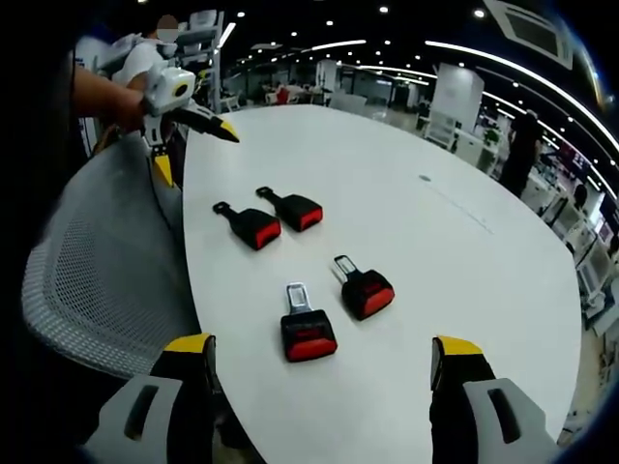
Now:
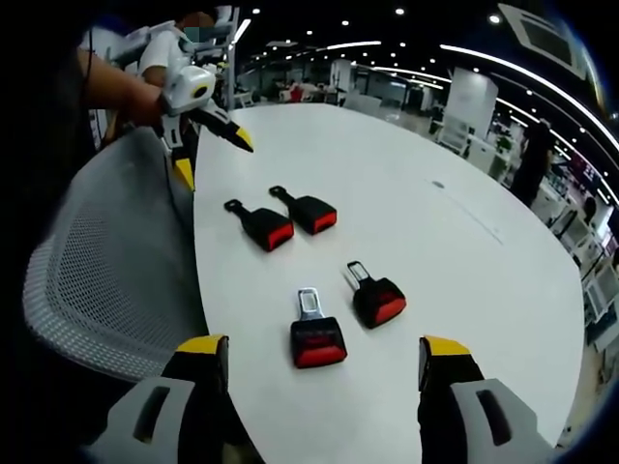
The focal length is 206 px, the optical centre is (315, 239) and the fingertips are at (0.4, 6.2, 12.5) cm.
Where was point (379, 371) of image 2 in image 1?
[371, 362]
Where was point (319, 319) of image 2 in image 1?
[308, 312]
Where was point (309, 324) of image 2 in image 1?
[299, 318]
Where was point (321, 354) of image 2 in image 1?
[312, 347]
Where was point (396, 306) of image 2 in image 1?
[384, 297]
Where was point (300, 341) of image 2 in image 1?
[290, 335]
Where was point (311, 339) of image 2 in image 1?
[301, 333]
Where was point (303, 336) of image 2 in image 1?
[293, 330]
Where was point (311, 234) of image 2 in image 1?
[298, 231]
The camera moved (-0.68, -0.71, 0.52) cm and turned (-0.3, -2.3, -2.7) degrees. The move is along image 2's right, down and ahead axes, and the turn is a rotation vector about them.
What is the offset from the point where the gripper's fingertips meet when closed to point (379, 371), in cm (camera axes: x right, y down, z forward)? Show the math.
Match in image 1: (371, 362)
Lens distortion: too large to triangulate
Depth: about 17.8 cm
Right of the camera: about 6.8 cm
Down from the camera: about 14.1 cm
From the fingertips = (right, down, depth) - fingertips = (6.8, 14.1, 17.8) - (0.4, 6.2, 12.5) = (6.4, 7.9, 5.3) cm
If I closed now, would that point be between the fingertips? no
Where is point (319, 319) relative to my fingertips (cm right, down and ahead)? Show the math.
Match in image 1: (308, 312)
Lens distortion: small
Without the rotation = (308, 312) rotated by (0.3, 2.3, 2.7) degrees = (313, 311)
Shift in y = 311 - 319 = -8 px, too small to triangulate
Depth: about 19.6 cm
Right of the camera: about 0.4 cm
Down from the camera: about 8.1 cm
From the fingertips = (right, down, depth) - fingertips = (0.4, 8.1, 19.6) - (0.4, 6.2, 12.5) = (0.0, 1.9, 7.1) cm
If I closed now, would that point be between the fingertips? no
